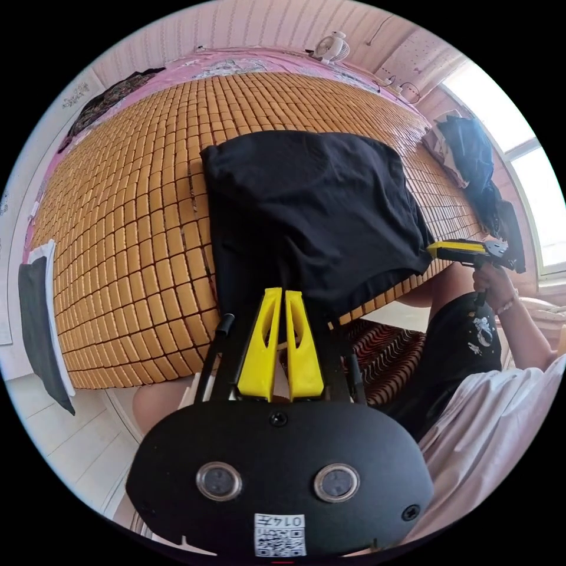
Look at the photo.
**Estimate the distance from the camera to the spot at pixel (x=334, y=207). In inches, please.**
Around 7.9 in.

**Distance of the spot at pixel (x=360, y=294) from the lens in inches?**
Around 9.0 in.

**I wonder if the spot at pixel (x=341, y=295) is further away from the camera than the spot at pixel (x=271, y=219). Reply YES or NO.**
YES.

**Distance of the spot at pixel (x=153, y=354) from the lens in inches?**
Around 6.8 in.

